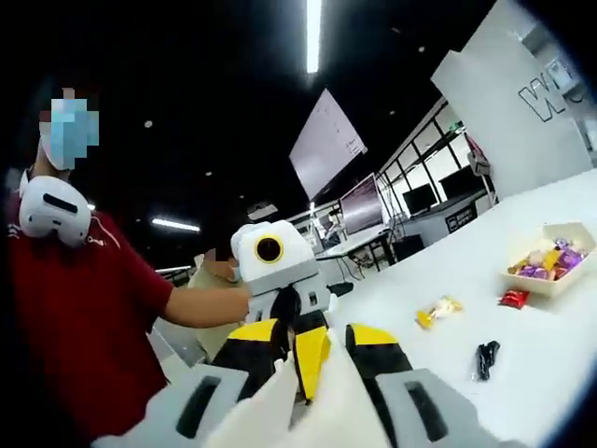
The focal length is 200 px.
the spot at pixel (302, 299) depth value:
0.17 m
the spot at pixel (395, 197) or the spot at pixel (142, 210) farther away:
the spot at pixel (395, 197)
the spot at pixel (418, 221) range from camera:
2.32 m
the spot at pixel (410, 133) camera depth:
3.61 m
farther one between the spot at pixel (347, 314) and the spot at pixel (326, 118):
the spot at pixel (326, 118)
spatial distance the spot at pixel (347, 314) to the spot at pixel (302, 299):
0.30 m
